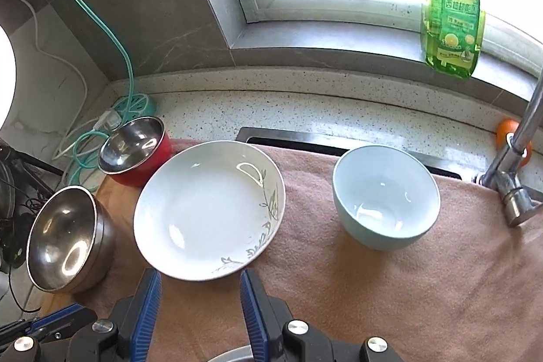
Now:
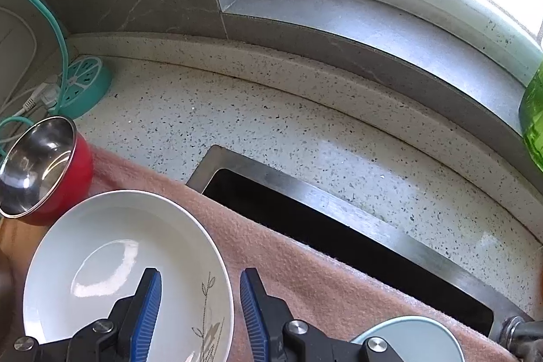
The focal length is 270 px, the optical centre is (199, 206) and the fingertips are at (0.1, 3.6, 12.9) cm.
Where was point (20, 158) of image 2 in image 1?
[119, 141]
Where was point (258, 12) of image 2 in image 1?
[251, 44]
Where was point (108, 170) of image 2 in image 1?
[180, 147]
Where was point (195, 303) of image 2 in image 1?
[257, 192]
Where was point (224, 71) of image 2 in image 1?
[236, 88]
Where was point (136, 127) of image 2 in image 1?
[186, 130]
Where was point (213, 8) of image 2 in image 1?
[224, 47]
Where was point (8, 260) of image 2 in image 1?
[109, 216]
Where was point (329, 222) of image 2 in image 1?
[321, 146]
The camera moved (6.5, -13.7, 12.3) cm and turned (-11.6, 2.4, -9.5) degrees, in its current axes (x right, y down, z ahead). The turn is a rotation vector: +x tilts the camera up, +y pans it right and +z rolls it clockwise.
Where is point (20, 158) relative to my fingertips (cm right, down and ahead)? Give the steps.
Same point in image 1: (119, 141)
Lens distortion: too large to triangulate
Estimated depth: about 24.1 cm
Right of the camera: about -19.3 cm
Down from the camera: about -5.1 cm
From the fingertips = (right, down, depth) - fingertips = (-19.3, -5.1, 24.1) - (0.1, 3.6, 12.9) = (-19.4, -8.7, 11.2) cm
Between the fingers? no
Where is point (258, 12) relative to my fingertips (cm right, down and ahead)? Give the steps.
Same point in image 1: (251, 44)
Lens distortion: significant, but it mostly cancels in the depth
With the camera's turn undone = (251, 44) rotated by (11.6, -2.4, 9.5) degrees = (281, -27)
Parallax in y = -27 - 12 = -39 px
Pixels from centre = -27 - 206 = -233 px
Depth = (focal length * move down - pixels from centre * move ahead) / parallax = (270 * (-13.7) - (-233) * 12.3) / (-39) = (-3699 - (-2865.9)) / (-39) = -833.1 / (-39) = 21.4 cm
Right of the camera: about 5.9 cm
Down from the camera: about -19.4 cm
From the fingertips = (right, down, depth) - fingertips = (5.9, -19.4, 21.4) - (0.1, 3.6, 12.9) = (5.8, -23.0, 8.5) cm
Between the fingers? no
